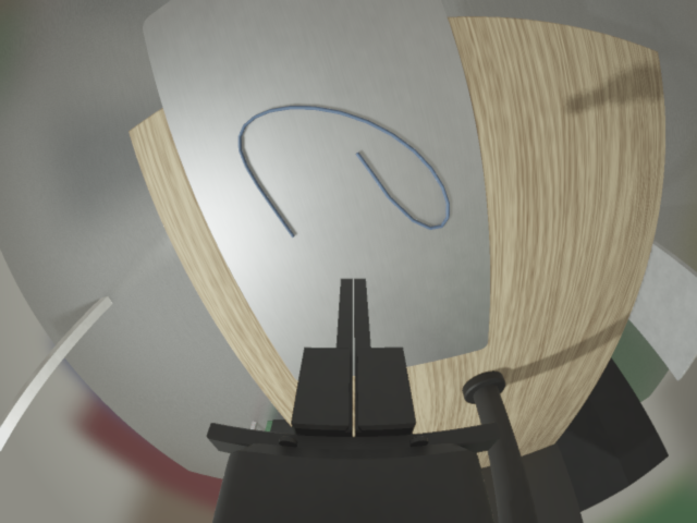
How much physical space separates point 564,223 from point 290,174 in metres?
0.375

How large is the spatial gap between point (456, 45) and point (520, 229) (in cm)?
24.1

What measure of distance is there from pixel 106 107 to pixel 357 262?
1661 mm

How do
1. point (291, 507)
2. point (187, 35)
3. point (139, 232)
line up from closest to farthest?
point (291, 507)
point (187, 35)
point (139, 232)

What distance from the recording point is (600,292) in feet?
1.180

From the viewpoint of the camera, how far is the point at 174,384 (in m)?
2.001

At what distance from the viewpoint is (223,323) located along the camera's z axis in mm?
417

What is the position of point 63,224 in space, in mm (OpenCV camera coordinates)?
(-2125, -272, 1265)

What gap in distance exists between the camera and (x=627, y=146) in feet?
0.773

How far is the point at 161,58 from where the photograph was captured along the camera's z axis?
222 millimetres

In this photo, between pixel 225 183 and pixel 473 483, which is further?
pixel 225 183

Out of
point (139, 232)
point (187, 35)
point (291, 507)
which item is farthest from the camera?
point (139, 232)

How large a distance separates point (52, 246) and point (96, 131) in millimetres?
1286

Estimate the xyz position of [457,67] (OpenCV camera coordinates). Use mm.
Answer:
(117, -208, 229)

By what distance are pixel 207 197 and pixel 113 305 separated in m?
2.123

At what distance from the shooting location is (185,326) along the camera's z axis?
5.259 ft

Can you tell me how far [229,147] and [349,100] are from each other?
0.481 ft

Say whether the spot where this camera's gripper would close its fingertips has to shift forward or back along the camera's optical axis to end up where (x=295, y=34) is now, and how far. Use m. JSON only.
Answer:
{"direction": "forward", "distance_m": 0.080}

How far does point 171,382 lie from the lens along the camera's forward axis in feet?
6.562

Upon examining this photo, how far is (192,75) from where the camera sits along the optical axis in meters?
0.238

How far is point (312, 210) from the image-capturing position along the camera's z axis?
12.56 inches

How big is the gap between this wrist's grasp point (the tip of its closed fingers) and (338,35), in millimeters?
263

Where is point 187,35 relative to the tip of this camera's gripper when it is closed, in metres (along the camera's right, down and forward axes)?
(-0.194, -0.284, 0.071)

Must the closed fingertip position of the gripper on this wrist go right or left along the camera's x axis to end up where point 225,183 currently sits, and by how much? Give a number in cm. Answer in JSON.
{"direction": "left", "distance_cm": 15.1}

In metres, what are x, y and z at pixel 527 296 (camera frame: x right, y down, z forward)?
(0.280, 0.055, 0.368)

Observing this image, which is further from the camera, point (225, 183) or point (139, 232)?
point (139, 232)
